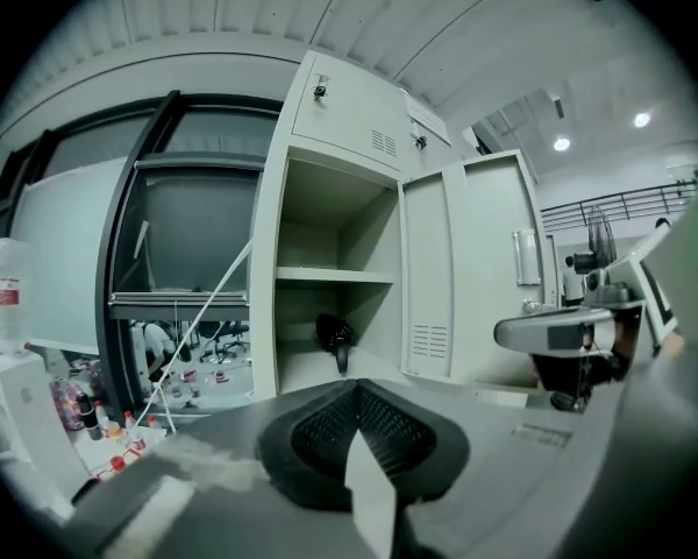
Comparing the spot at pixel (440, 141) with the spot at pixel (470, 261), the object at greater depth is the spot at pixel (440, 141).
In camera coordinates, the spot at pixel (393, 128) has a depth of 369 mm.
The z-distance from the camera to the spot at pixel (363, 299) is 511 mm.
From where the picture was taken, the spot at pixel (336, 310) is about 685 mm away.
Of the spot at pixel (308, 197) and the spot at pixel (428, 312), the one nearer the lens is the spot at pixel (428, 312).
